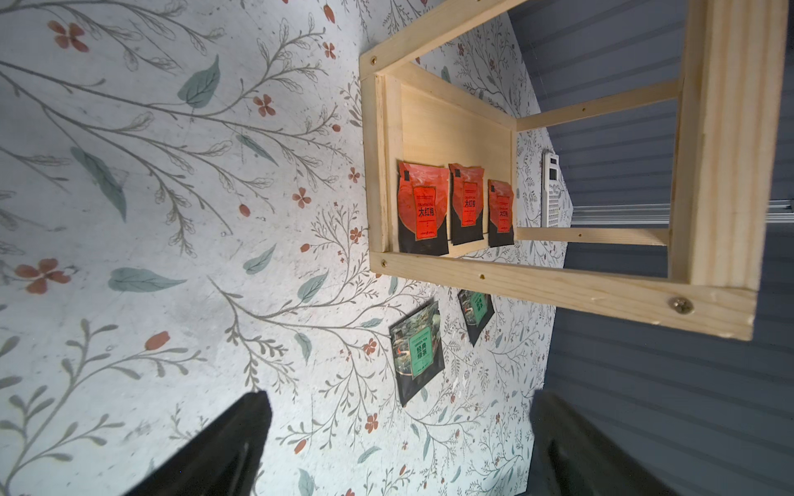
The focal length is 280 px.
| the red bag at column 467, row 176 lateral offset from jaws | right by 8.5 cm |
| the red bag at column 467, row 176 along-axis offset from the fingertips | 27.1 cm |
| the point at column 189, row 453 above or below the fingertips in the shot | below |
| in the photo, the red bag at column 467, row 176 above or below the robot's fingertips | above |
